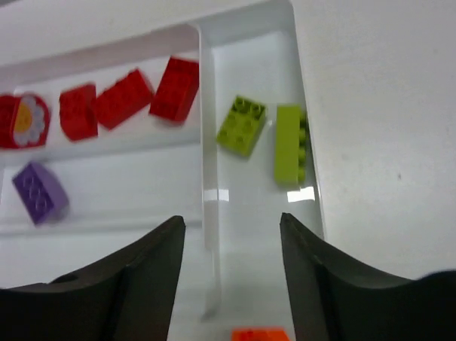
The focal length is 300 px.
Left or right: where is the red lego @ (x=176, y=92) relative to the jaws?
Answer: The red lego @ (x=176, y=92)? left.
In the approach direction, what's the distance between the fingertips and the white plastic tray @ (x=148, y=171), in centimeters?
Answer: 11.9 cm.
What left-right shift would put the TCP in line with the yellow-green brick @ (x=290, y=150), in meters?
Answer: 0.044 m right, roughly.
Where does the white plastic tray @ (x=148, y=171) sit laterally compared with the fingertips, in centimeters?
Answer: 8.9 cm left to line up with the white plastic tray @ (x=148, y=171).
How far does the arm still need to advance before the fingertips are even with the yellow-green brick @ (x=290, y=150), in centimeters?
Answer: Something like 9.1 cm.
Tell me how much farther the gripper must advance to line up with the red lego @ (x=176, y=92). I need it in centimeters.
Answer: That'd be 16.5 cm.
